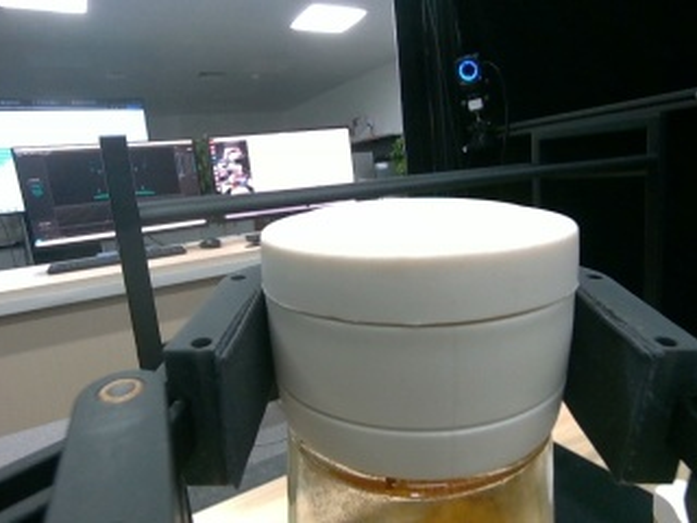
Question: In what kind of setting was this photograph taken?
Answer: An indoor office or laboratory

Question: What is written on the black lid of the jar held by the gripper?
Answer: The jar's lid is white rather than black, and no writing is visible on it.

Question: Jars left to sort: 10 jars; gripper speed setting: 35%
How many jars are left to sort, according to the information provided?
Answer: 10 jars

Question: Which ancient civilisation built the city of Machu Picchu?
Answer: The Inca civilisation

Question: Is the lid located at (419, 327) out past 1 inch from the camera? Answer yes or no.
Answer: yes

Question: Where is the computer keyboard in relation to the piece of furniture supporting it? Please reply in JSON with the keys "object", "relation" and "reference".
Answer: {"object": "keyboard", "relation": "on", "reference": "desk"}

